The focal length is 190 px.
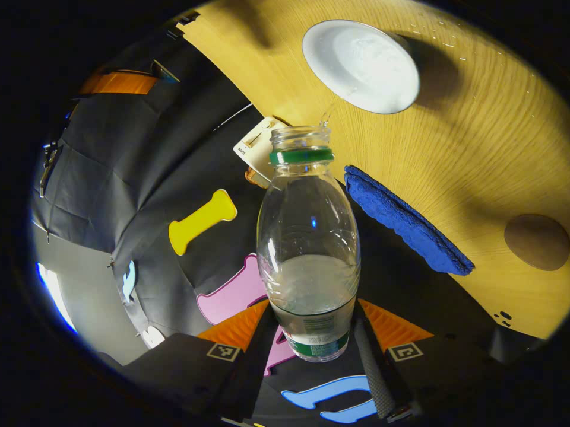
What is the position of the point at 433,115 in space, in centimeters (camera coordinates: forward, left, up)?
(10.4, -11.9, 9.8)

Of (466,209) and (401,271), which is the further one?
(401,271)

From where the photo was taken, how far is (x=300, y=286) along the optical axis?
3.66 inches

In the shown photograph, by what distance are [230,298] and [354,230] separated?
522 mm

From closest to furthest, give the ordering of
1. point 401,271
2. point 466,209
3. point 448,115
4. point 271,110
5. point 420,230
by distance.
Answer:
point 448,115, point 466,209, point 420,230, point 401,271, point 271,110

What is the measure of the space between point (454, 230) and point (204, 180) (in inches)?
31.24

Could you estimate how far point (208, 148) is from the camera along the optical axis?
0.767 metres

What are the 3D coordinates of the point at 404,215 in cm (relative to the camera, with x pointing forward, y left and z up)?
(30.8, -22.0, -0.4)

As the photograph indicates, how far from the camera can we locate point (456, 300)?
10.94 inches

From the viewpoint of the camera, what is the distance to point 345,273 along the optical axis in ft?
0.310

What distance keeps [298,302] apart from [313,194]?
6.6 cm

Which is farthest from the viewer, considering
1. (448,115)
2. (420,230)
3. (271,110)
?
(271,110)

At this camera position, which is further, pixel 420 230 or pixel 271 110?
pixel 271 110

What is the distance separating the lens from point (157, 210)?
0.800 m

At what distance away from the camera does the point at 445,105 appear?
8.3cm

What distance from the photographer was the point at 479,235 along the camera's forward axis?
156 millimetres

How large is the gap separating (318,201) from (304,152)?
0.027m

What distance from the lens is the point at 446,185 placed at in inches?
6.49

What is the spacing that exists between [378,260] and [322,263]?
1.251ft

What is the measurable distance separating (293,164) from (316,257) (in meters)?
0.052

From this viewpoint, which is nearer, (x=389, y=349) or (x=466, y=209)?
(x=389, y=349)

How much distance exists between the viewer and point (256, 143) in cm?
48.8

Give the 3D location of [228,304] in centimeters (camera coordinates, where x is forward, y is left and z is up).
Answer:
(49.3, 17.8, -29.9)
